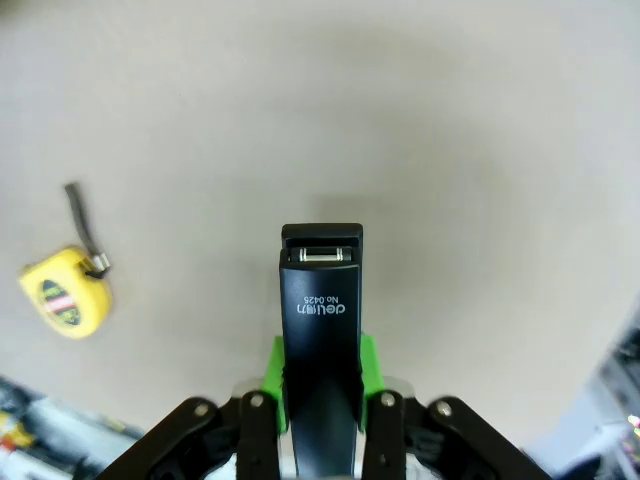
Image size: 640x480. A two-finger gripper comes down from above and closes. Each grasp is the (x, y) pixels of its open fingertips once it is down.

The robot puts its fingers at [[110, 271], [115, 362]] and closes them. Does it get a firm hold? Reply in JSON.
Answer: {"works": false, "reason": "slips"}

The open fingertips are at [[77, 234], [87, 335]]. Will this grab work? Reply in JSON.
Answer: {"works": true}

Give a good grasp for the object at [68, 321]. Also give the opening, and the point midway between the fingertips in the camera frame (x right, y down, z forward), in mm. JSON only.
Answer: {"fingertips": [[29, 242], [120, 326]], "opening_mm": 88, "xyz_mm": [-167, 24, 205]}

